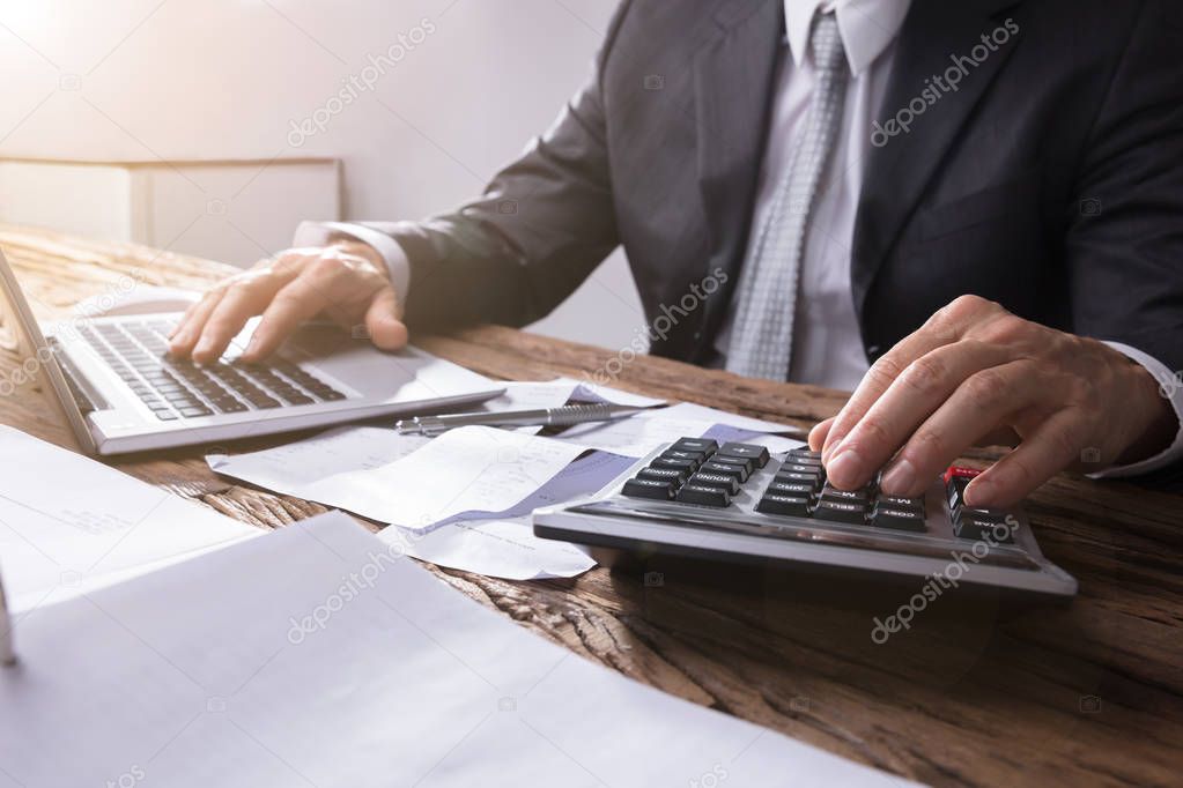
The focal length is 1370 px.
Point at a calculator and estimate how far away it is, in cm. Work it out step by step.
Pixel: (803, 522)
Edges: (542, 508), (1072, 579)
Apparent span = √((1072 - 542)² + (579 - 508)²) = 535 px
True span ≈ 19.6 cm
Distance = focal length · true span / apparent span = 1370 · 19.6 / 535 = 50.2 cm
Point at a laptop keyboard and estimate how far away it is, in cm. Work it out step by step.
Pixel: (198, 380)
Edges: (82, 335), (345, 398)
Apparent span = √((345 - 82)² + (398 - 335)²) = 270 px
True span ≈ 14.4 cm
Distance = focal length · true span / apparent span = 1370 · 14.4 / 270 = 73.1 cm
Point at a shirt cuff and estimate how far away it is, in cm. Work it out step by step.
Pixel: (368, 239)
Edges: (301, 222), (409, 270)
Apparent span = √((409 - 301)² + (270 - 222)²) = 118 px
True span ≈ 8.2 cm
Distance = focal length · true span / apparent span = 1370 · 8.2 / 118 = 95.2 cm
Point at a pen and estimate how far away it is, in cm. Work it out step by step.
Pixel: (517, 417)
Edges: (394, 426), (643, 408)
Apparent span = √((643 - 394)² + (426 - 408)²) = 250 px
True span ≈ 12.6 cm
Distance = focal length · true span / apparent span = 1370 · 12.6 / 250 = 69.0 cm
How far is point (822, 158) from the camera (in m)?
1.009
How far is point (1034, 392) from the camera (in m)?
0.599
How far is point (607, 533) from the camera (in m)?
0.502
